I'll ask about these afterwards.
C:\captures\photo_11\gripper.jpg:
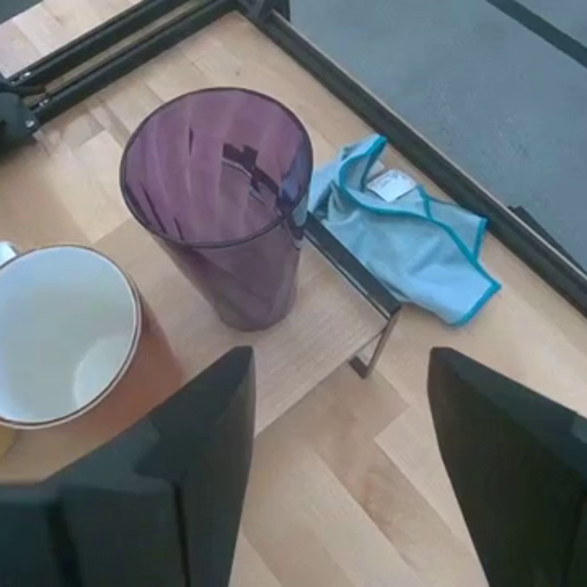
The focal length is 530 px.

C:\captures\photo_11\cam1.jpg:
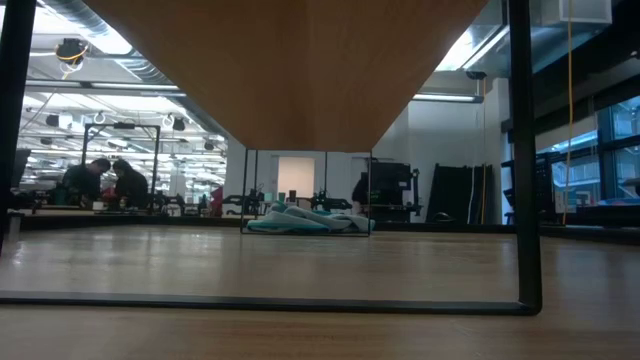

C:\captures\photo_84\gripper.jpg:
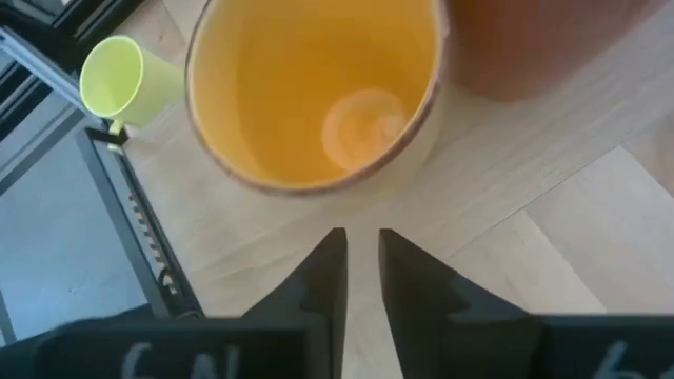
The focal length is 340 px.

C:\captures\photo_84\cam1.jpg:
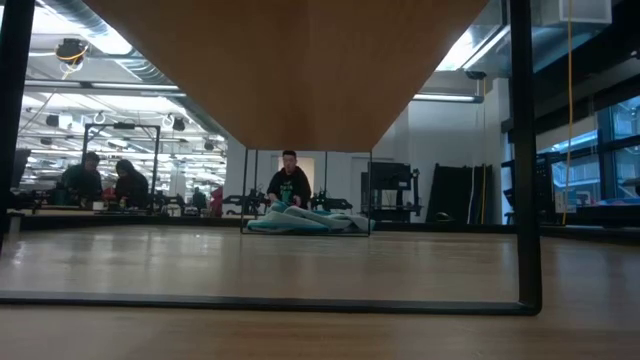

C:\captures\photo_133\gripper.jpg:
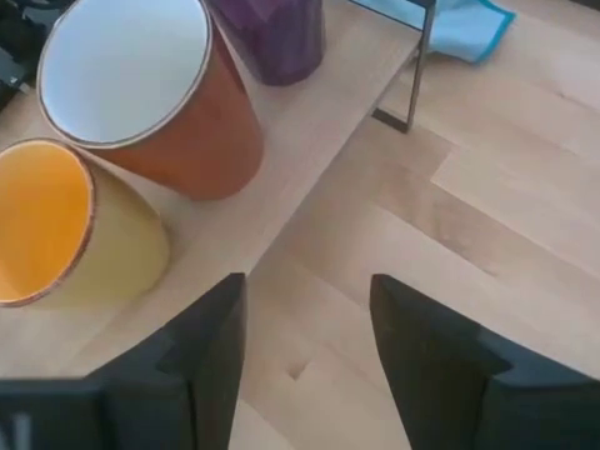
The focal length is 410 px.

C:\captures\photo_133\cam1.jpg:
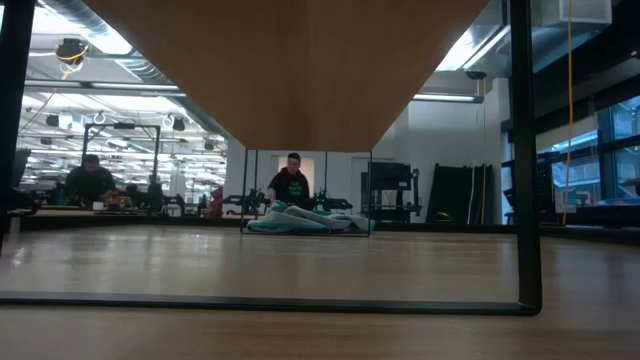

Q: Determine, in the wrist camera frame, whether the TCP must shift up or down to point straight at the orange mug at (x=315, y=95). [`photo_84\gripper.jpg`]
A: up
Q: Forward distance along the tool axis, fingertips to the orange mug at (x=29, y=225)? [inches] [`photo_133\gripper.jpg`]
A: 5.0
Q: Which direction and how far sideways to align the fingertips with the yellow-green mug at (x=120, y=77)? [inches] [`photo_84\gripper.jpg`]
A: left: 10.1
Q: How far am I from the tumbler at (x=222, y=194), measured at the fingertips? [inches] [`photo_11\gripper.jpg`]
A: 9.5
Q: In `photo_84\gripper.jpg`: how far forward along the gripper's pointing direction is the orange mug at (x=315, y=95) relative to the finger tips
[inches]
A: 3.4
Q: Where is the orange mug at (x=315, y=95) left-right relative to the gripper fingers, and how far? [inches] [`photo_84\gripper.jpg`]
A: left: 0.9
